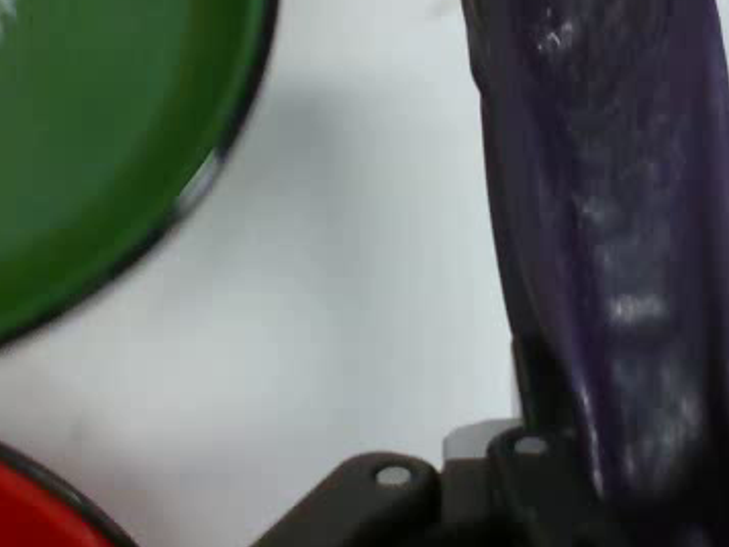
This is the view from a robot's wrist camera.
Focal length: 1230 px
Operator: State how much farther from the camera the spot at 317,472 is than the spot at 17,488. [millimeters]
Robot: 53
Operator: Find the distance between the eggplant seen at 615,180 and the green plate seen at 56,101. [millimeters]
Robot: 218
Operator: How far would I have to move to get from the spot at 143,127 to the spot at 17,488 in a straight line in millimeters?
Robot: 111
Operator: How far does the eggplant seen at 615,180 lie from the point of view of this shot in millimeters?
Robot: 174
